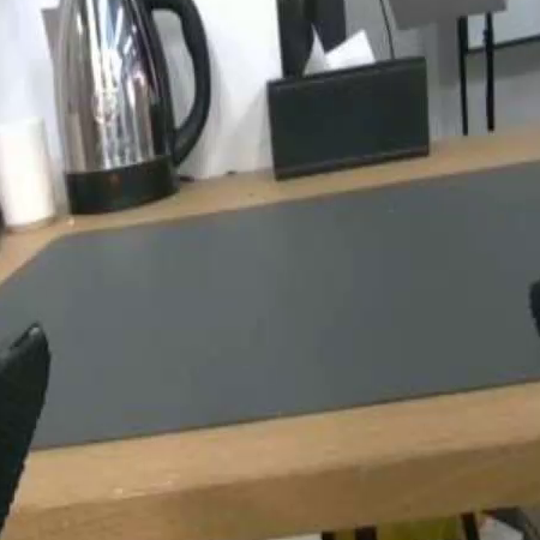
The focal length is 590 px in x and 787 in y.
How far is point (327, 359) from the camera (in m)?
0.28
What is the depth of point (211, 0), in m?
0.83
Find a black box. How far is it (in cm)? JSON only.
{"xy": [352, 118], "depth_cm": 73.3}
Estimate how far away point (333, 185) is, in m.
0.66
